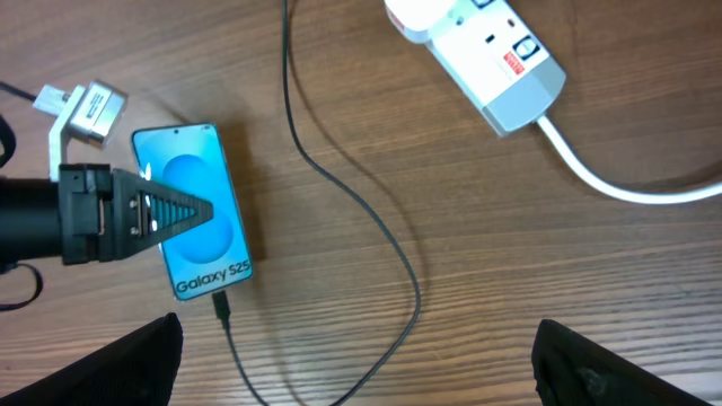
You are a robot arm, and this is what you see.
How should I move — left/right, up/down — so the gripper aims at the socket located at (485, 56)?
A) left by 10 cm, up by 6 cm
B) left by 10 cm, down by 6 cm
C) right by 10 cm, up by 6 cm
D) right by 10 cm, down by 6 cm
C)
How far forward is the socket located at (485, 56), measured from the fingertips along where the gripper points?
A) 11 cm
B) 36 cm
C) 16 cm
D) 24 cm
D)
